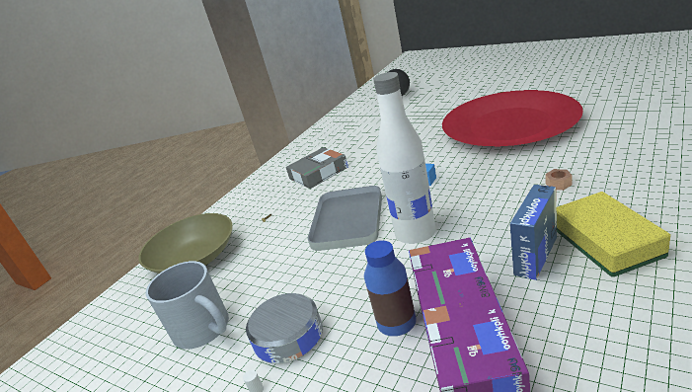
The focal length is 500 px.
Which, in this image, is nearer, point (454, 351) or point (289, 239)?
point (454, 351)

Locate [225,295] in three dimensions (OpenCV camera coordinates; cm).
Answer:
(-16.7, 13.8, 68.8)

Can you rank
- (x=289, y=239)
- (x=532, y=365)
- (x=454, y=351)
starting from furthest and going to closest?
(x=289, y=239)
(x=532, y=365)
(x=454, y=351)

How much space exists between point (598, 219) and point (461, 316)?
0.248 metres

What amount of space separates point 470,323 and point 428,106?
2.416 feet

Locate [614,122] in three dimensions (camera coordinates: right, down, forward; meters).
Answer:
(0.465, -0.126, 0.855)

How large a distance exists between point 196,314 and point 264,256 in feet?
0.570

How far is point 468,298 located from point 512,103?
2.078 feet

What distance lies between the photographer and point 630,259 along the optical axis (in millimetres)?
543

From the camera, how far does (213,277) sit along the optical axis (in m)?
0.732

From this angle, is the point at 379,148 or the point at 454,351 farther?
the point at 379,148

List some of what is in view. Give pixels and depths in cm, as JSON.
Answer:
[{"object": "cap", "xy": [253, 382], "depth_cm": 51.6}, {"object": "bottle", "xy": [403, 166], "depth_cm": 63.0}, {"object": "box", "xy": [317, 167], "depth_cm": 90.9}, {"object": "mug", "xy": [190, 307], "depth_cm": 58.5}]

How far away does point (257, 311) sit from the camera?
0.589m

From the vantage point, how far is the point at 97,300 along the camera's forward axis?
751 mm

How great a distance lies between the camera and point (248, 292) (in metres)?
0.682

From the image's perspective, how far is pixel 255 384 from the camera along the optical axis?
1.700 ft

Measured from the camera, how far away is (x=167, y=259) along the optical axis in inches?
31.28

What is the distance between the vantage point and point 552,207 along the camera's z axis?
1.940 feet
